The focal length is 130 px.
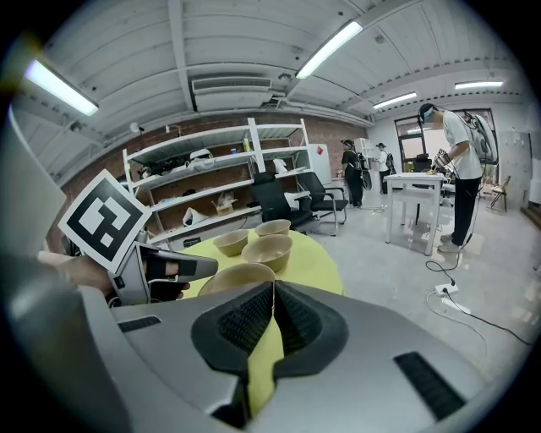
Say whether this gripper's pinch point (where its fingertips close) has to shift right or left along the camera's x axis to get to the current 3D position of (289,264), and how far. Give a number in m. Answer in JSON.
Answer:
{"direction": "right", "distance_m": 0.044}

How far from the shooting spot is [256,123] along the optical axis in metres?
2.391

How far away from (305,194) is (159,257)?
265.9 centimetres

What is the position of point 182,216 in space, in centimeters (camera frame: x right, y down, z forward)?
(-174.1, -4.0, 212.2)

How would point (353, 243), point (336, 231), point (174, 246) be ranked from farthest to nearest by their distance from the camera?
point (174, 246) > point (336, 231) > point (353, 243)

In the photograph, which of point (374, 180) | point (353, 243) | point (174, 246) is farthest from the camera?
point (374, 180)

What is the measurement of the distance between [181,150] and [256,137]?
131.5cm

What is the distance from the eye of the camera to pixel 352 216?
2.374 m

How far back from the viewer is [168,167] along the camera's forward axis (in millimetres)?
1373

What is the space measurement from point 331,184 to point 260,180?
1.825 meters

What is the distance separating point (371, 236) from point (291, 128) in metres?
2.322

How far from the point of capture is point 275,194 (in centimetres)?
189.5

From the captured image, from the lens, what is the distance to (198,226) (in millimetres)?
1746

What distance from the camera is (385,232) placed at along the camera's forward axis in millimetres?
1559

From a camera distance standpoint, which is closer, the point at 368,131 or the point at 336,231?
the point at 336,231

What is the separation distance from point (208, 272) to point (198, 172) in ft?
8.172

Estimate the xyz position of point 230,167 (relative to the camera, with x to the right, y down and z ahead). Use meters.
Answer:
(-0.862, -0.989, 2.351)

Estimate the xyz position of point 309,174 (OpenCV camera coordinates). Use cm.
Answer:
(61.0, -74.8, 209.6)

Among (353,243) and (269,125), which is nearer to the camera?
(353,243)

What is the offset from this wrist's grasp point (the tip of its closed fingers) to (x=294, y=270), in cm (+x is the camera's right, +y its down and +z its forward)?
(5.3, 6.5, 17.1)

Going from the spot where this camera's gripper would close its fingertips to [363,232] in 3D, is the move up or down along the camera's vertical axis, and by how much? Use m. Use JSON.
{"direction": "down", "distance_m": 0.162}

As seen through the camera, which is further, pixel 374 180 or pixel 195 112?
pixel 374 180

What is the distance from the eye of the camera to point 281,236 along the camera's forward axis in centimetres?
32.6

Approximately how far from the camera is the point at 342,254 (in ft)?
4.656

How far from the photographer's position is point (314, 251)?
0.334 metres

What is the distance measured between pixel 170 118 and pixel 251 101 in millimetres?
1561

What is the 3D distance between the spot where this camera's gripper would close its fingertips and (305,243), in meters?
0.299
